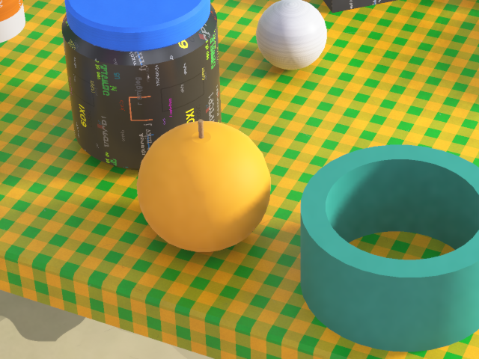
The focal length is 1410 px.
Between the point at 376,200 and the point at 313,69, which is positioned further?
the point at 313,69

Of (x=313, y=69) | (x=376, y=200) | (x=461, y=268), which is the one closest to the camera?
(x=461, y=268)

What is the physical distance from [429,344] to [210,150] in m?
0.142

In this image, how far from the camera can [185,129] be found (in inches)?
27.94

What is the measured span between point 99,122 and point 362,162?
15.1cm

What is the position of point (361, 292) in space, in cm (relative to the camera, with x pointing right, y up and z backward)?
(5.6, -5.2, -65.2)

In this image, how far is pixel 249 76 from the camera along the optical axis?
85.3 cm

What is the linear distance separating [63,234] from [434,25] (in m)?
0.293

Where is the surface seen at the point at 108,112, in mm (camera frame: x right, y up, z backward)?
(-71, 36, -756)

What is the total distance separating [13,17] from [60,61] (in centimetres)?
4.6

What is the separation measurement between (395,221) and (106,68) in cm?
17.1

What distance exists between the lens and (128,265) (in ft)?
2.370

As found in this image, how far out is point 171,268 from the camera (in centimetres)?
71.9

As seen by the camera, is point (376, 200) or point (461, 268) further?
point (376, 200)

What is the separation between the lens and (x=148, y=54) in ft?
2.407

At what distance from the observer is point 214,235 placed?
69.8 centimetres

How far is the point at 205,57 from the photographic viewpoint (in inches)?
29.67

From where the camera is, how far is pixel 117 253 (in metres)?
0.730

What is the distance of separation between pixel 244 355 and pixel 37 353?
1.115 meters

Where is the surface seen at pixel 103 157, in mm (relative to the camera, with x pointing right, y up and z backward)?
(-75, 12, -779)

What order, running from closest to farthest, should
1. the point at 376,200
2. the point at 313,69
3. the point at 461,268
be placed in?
the point at 461,268, the point at 376,200, the point at 313,69

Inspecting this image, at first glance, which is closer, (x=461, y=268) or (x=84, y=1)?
(x=461, y=268)

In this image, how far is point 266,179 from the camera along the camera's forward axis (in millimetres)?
709
